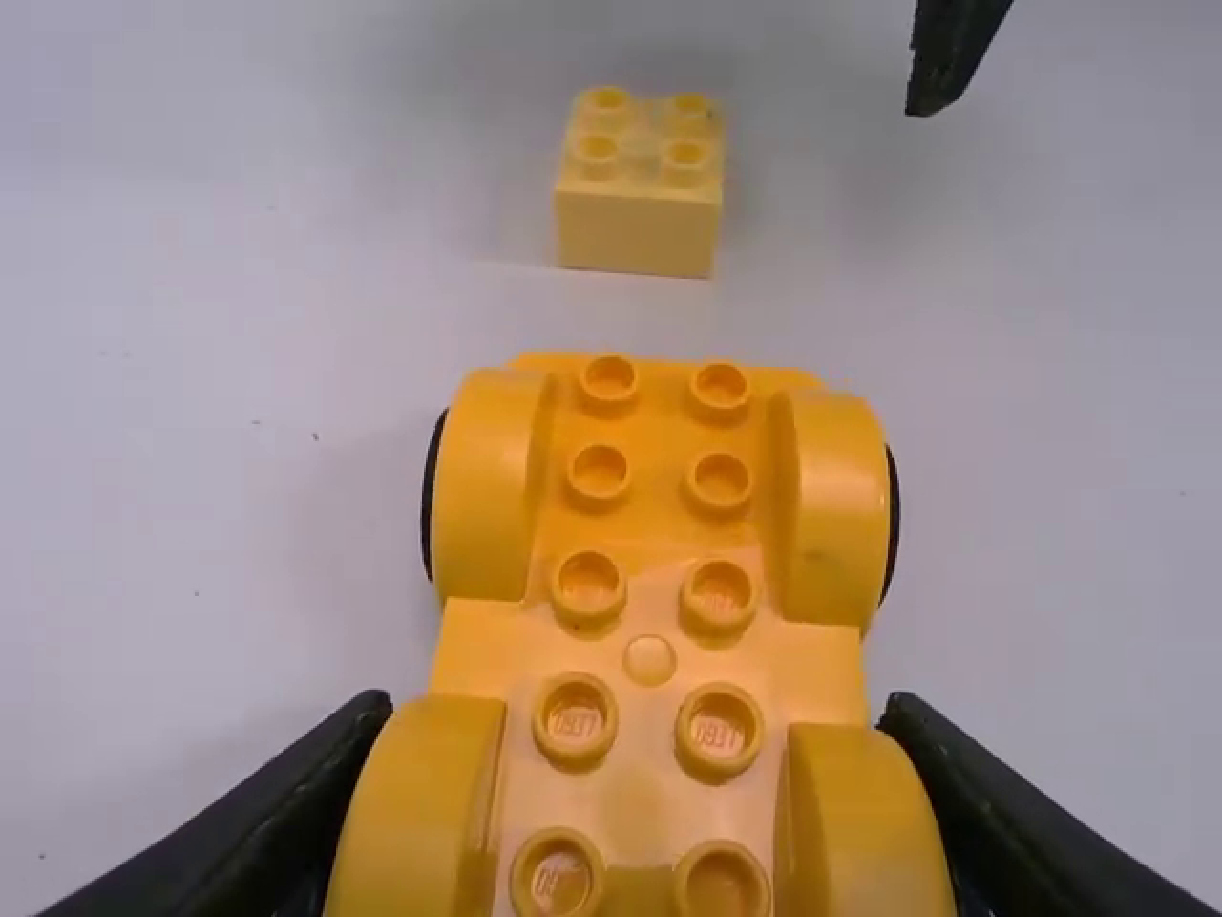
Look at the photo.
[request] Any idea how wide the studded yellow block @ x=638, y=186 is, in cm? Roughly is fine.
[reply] 3 cm wide.
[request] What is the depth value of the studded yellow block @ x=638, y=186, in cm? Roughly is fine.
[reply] 14 cm.
